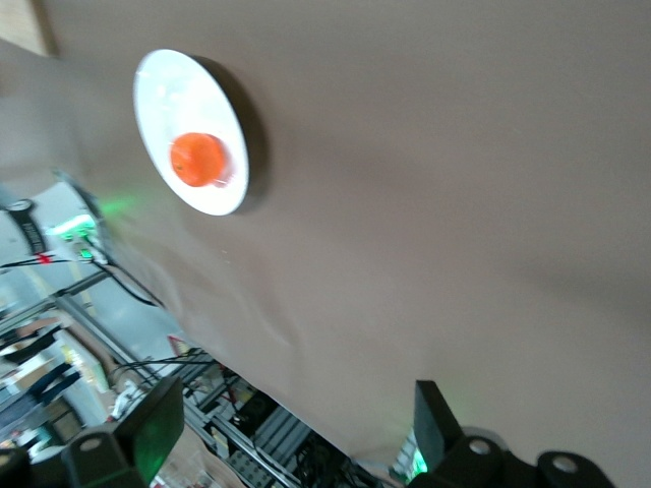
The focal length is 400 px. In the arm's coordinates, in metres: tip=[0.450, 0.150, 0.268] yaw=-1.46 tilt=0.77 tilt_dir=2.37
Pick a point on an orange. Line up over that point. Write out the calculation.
Orange: at (197, 155)
Going straight down, the gripper lands at: (495, 178)
Error right in the image ~ -0.363 m
Error up in the image ~ -0.040 m (measured in the arm's xy plane; from this camera angle, the point appears above the landing spot)
Image right, in the arm's axes = (cos(yaw), sin(yaw)) = (cos(-1.46), sin(-1.46)) = (0.111, -0.994)
Image up, in the arm's axes = (-sin(yaw), cos(yaw)) = (0.994, 0.111)
Move = error right * image right + error up * image up = -0.363 * (0.111, -0.994) + (-0.040) * (0.994, 0.111) = (-0.080, 0.356) m
New position = tip + move = (0.450, 0.150) + (-0.080, 0.356) = (0.370, 0.506) m
Length of the move = sqrt((-0.080)**2 + 0.356**2) = 0.365 m
Lined up before moving (within 0.02 m)? 0.365 >= 0.02, so no
